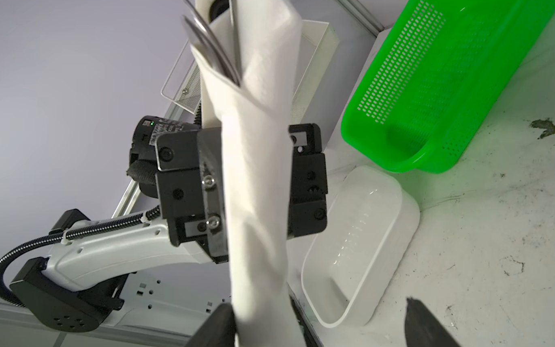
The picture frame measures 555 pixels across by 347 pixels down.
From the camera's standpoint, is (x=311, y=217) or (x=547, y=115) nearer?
(x=311, y=217)

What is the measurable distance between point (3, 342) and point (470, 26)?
135.9 cm

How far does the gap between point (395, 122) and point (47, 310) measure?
58.8 cm

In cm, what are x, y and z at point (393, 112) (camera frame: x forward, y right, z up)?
(54.8, 24.8, 12.3)

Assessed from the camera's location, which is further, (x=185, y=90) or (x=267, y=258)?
(x=185, y=90)

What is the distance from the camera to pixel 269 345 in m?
0.087

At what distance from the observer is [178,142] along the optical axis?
16.0 centimetres

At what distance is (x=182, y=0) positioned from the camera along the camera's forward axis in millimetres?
661

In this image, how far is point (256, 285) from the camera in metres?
0.084

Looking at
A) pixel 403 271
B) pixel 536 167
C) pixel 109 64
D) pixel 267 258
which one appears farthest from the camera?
pixel 109 64

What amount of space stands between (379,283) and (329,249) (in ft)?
0.462

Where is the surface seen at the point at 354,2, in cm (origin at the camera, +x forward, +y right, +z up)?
(76.0, 23.0, 47.6)

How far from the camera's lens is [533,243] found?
0.880 feet

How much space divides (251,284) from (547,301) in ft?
1.093

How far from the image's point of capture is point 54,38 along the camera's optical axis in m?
0.623

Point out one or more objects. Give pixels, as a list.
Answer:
- utensils [208, 43]

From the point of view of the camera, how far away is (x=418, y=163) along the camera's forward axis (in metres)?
0.339

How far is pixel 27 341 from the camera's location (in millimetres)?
895
